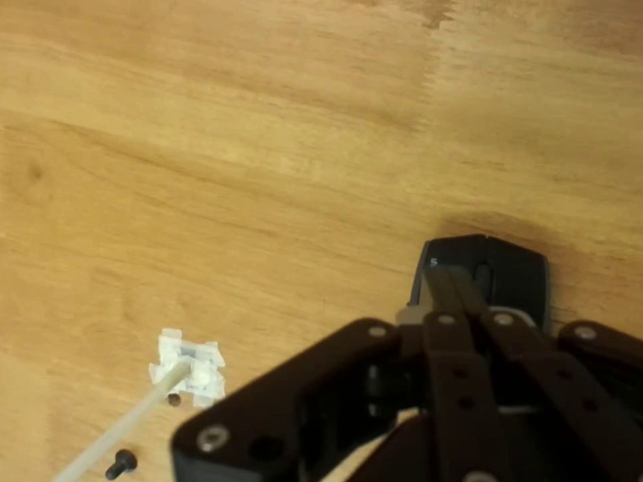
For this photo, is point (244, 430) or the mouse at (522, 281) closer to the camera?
Should be point (244, 430).
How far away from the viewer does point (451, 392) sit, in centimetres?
Its depth is about 9.0 centimetres.
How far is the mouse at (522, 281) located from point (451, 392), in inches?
It comes to 5.0 inches.
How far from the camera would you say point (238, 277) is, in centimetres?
Estimated at 27.1 centimetres.
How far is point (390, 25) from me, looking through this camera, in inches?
About 8.7 inches.
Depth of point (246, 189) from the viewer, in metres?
The depth is 0.259 metres.
